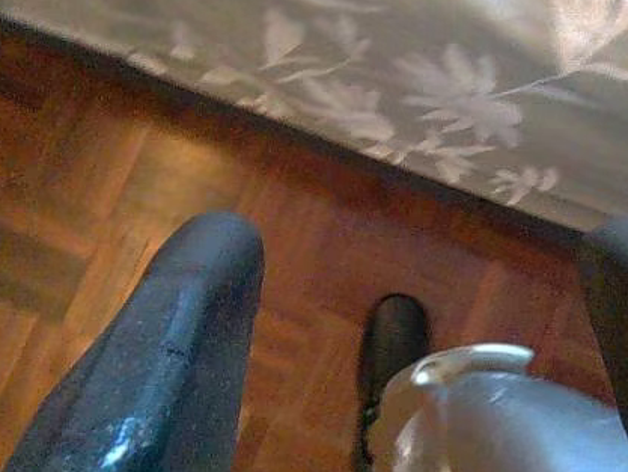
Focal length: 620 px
(1) Looking at this photo, what's the depth of pixel column 285, row 267?
[A] 2952 mm
[B] 321 mm
[C] 1409 mm
[D] 672 mm
Solution: D
(2) Pixel column 621, row 8 or pixel column 283, row 217: which one is farther away from the camera?
[A] pixel column 621, row 8
[B] pixel column 283, row 217
Solution: B
(3) Roughly how far is pixel column 497, row 311 from pixel column 283, row 217 in the actual scene?
[A] 473 mm
[B] 255 mm
Solution: B
(4) Is pixel column 497, row 311 nearer to the point the photo was taken from than pixel column 304, row 77?
[A] No
[B] Yes
Solution: A
(5) I want to know how far pixel column 327, row 334 is from the camera.
[A] 664 mm
[B] 362 mm
Solution: A
(6) Please report the distance between the lens and pixel column 464, row 335.
[A] 1008 mm
[B] 648 mm
[C] 1568 mm
[D] 417 mm
Solution: B
(7) How far would I have to move to get from pixel column 621, row 8 to pixel column 285, row 267 in a straight line?
[A] 479 mm
[B] 2294 mm
[C] 1048 mm
Solution: A
